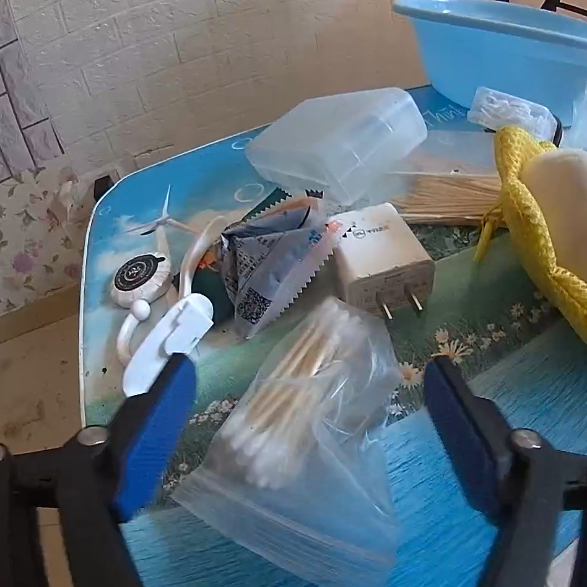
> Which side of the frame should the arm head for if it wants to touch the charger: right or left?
right
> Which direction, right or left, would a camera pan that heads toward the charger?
right
